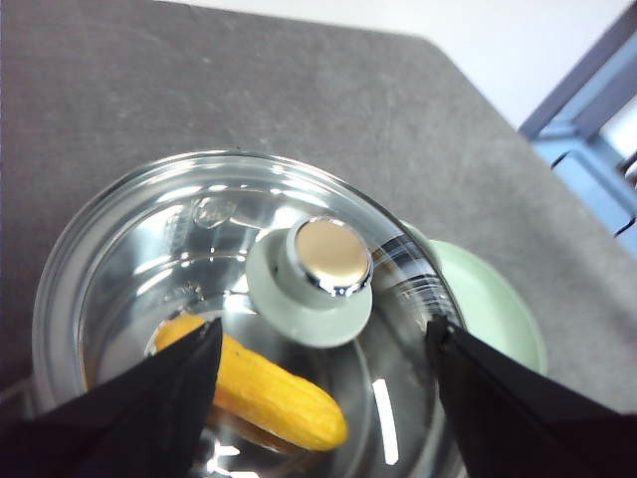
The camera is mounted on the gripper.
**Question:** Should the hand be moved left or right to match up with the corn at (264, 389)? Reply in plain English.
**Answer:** For alignment with the corn at (264, 389), the direction of travel is left.

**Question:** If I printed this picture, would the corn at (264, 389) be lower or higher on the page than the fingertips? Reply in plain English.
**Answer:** The corn at (264, 389) is lower in the picture.

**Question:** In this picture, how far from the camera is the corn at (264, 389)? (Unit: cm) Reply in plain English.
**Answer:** The camera is separated from the corn at (264, 389) by 26.1 centimetres.

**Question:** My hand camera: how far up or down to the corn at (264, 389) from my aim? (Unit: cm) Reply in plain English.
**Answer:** On the wrist cam picture, the corn at (264, 389) is away from where the fingers aim, vertically, by 10.1 centimetres down.

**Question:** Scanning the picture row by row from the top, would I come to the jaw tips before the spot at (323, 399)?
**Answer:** Yes.

